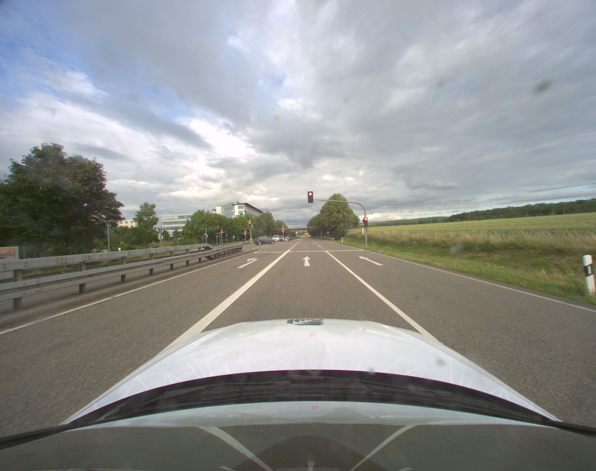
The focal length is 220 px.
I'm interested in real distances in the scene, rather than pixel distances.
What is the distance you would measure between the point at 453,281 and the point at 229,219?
78295 millimetres

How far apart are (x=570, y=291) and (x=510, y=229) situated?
1700 cm

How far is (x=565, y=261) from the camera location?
8.69m

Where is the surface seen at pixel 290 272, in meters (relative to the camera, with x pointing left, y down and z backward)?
(0.48, 1.53, -9.09)

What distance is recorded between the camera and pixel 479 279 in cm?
711

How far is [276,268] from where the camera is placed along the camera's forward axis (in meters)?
10.3

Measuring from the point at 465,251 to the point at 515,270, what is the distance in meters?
5.78

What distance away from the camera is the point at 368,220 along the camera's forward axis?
25865 mm

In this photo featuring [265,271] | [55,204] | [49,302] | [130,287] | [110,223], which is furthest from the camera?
[110,223]

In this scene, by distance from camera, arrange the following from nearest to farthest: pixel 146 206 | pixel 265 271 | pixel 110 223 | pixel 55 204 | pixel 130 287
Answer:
pixel 130 287
pixel 265 271
pixel 55 204
pixel 110 223
pixel 146 206

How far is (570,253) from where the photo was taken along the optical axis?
29.2 feet

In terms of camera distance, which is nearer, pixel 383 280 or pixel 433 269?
pixel 383 280

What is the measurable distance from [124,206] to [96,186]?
2344mm

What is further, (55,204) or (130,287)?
(55,204)

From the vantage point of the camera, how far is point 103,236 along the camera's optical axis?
20738mm

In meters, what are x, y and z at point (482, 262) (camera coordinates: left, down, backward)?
(-9.46, 1.45, -11.68)

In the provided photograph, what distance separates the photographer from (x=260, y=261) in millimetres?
13398

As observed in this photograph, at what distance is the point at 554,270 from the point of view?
839 cm

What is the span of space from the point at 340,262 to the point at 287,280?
522 centimetres

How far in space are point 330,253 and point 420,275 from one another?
34.0 ft

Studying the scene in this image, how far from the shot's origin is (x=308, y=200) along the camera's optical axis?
25829 mm

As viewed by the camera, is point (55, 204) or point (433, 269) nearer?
point (433, 269)

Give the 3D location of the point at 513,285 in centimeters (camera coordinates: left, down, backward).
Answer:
(-590, 142, -623)
